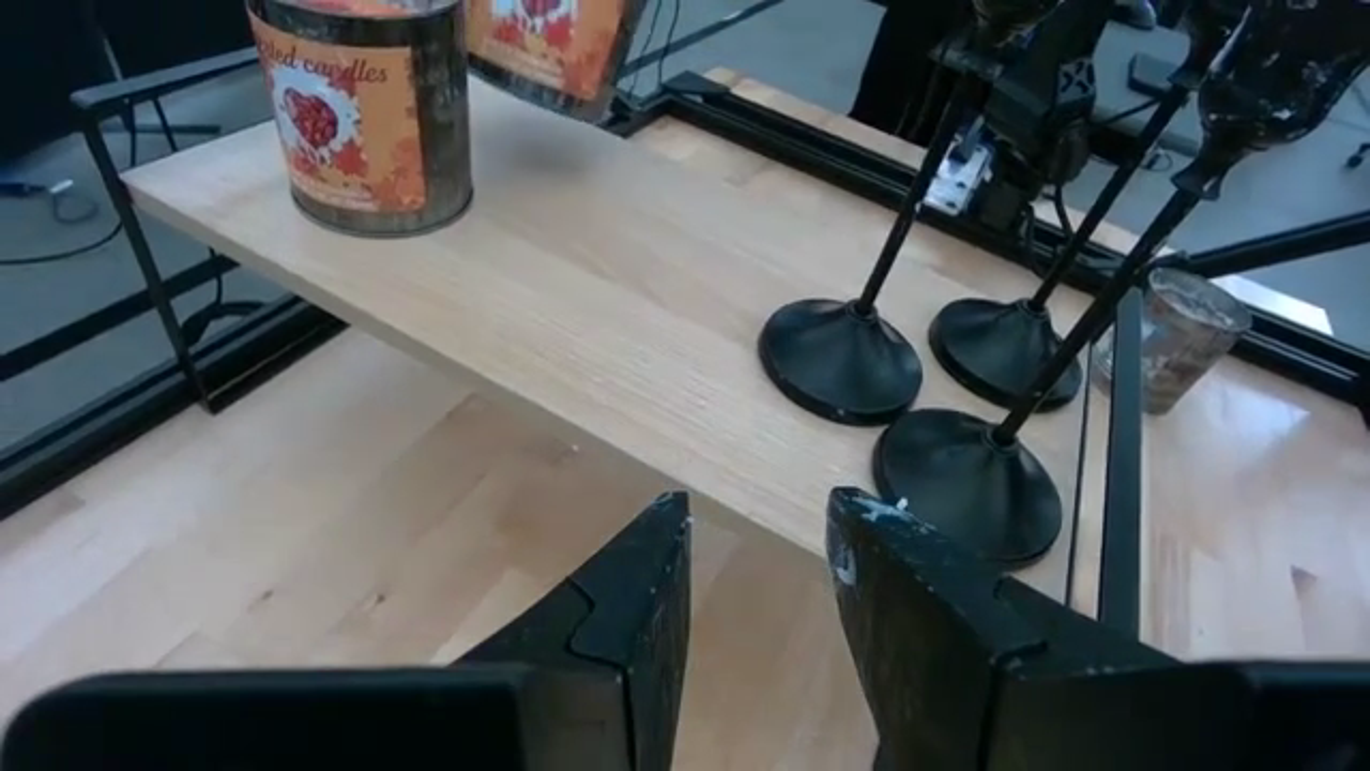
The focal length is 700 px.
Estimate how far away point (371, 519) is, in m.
0.358
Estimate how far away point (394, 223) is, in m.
0.283
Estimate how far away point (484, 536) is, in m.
0.364
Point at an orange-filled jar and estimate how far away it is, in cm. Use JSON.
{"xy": [364, 56], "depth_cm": 23.5}
